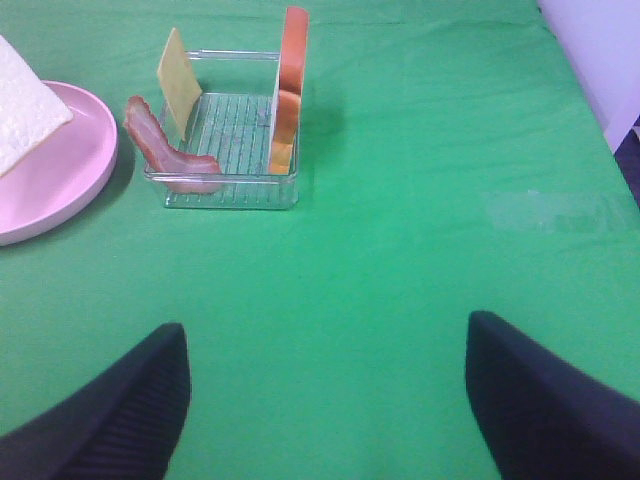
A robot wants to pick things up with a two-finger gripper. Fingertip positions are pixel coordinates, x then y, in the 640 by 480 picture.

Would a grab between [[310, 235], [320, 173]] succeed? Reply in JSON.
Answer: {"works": false, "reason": "misses"}

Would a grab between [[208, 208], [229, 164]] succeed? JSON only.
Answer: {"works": true}

